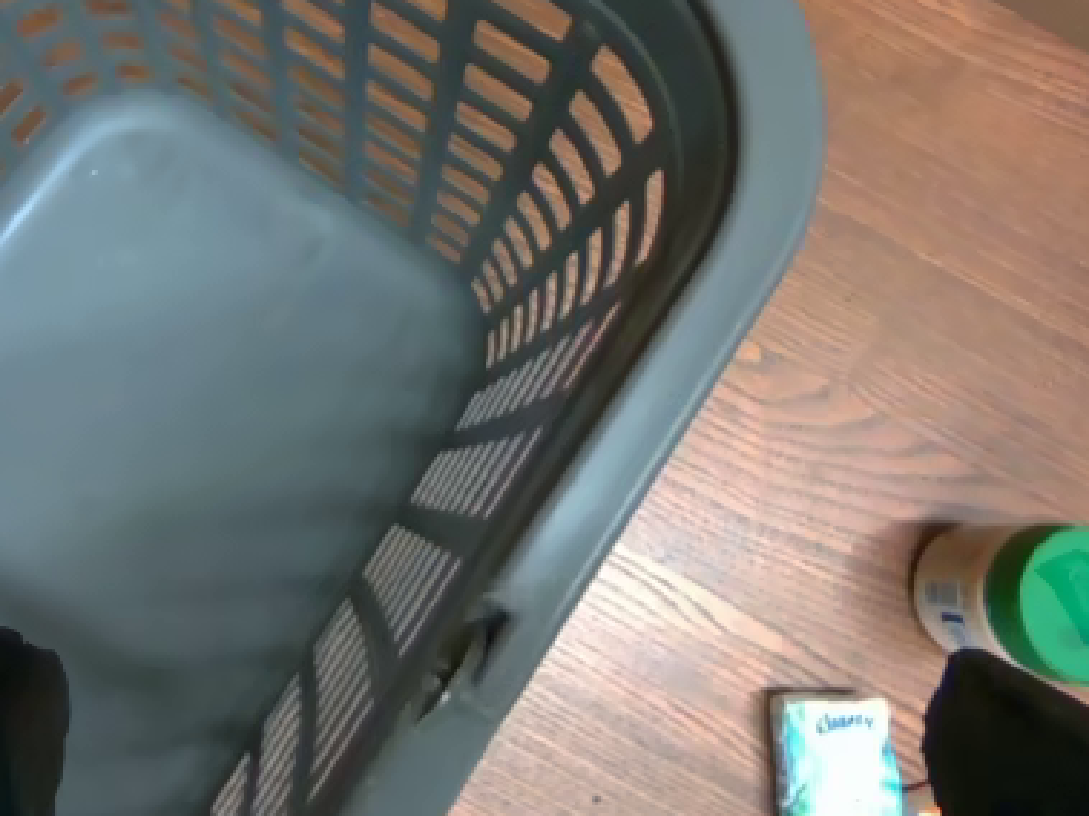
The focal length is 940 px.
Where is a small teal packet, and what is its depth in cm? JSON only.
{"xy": [831, 731], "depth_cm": 42.0}
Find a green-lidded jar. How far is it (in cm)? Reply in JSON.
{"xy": [1030, 593], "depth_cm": 38.2}
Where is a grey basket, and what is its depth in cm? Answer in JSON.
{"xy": [191, 185], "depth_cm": 43.6}
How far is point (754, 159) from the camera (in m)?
0.188
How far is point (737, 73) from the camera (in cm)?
19.1
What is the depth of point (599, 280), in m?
0.273
